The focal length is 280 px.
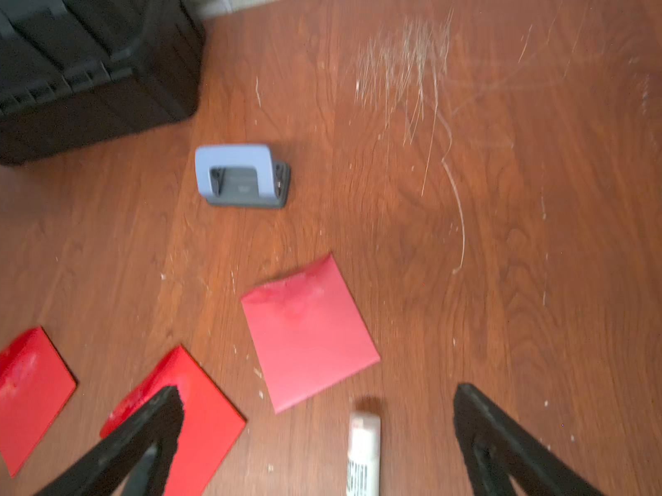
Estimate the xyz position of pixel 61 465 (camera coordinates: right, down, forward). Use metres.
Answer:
(-0.284, 0.213, 0.283)

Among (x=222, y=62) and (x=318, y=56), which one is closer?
(x=318, y=56)

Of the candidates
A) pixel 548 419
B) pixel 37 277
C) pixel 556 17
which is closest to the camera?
pixel 548 419

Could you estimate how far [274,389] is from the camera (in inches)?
10.36

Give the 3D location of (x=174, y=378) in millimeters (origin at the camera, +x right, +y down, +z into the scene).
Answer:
(-164, 127, 286)

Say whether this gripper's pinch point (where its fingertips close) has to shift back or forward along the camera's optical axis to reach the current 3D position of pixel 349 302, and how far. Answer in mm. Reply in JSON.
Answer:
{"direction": "forward", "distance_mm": 178}

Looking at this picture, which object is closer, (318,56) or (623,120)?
(623,120)

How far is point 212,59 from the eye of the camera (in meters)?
0.433

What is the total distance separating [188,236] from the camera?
33.9 cm

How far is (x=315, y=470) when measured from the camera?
0.240 meters

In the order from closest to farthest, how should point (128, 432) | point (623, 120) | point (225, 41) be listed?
point (128, 432) → point (623, 120) → point (225, 41)

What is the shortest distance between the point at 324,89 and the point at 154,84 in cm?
21.7

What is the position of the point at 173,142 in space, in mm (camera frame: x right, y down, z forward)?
(-230, -144, 394)

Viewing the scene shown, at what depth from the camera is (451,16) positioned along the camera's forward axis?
0.360 m

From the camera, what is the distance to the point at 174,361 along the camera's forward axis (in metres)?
0.292

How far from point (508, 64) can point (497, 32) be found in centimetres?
5.0

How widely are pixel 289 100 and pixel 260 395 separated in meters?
0.336

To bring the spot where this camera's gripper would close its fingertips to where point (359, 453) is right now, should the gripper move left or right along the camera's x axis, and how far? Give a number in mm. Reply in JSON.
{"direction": "right", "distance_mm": 25}

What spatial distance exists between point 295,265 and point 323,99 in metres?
0.209

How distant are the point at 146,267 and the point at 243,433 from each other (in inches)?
8.64

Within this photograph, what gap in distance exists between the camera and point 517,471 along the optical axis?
0.071 m

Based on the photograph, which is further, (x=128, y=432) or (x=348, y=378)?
(x=348, y=378)

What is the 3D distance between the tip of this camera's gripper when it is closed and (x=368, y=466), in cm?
16.1

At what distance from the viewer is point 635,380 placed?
0.719ft

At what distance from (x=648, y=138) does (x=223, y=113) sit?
0.473m

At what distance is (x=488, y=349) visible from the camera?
0.241 m

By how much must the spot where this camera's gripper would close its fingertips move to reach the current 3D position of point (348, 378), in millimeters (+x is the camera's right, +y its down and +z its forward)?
(19, 61, 159)
